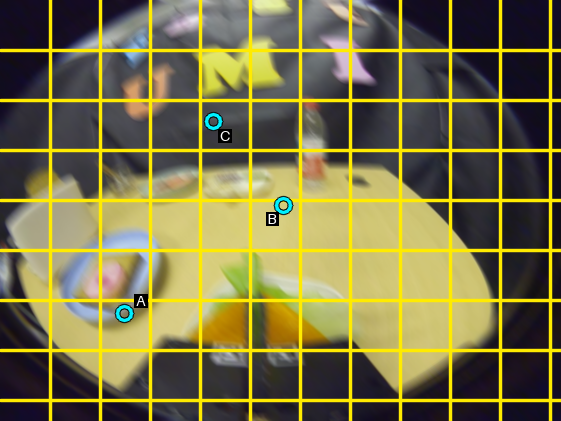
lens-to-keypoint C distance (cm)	66
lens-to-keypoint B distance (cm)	38
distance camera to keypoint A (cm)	12
